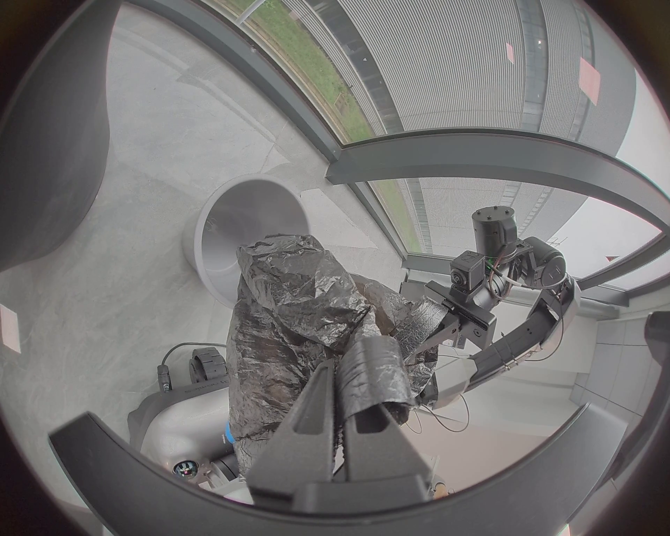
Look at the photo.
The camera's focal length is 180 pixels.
[request] How far from the surface at (220, 247) is the surface at (196, 301)?
(A) 15 centimetres
(B) 3 centimetres
(C) 7 centimetres
[reply] (A) 15 centimetres
[request] Work out how far the surface at (220, 247) is from the camera's viewpoint.
(A) 67 centimetres
(B) 41 centimetres
[reply] (B) 41 centimetres
[request] Guess how far the surface at (400, 258) is from the lens.
(A) 89 centimetres
(B) 181 centimetres
(C) 127 centimetres
[reply] (B) 181 centimetres
[request] What distance is the surface at (305, 167) from the camera at?
(A) 32 centimetres
(B) 61 centimetres
(C) 119 centimetres
(D) 232 centimetres
[reply] (B) 61 centimetres
[request] Identify whichever of the surface at (369, 223) and the surface at (191, 304) lies farther from the camera.
(A) the surface at (191, 304)
(B) the surface at (369, 223)
[reply] (B) the surface at (369, 223)
[request] How far is the surface at (227, 167) located from the surface at (369, 223)?
(A) 913 centimetres
(B) 190 centimetres
(C) 417 centimetres
(D) 87 centimetres
[reply] (D) 87 centimetres
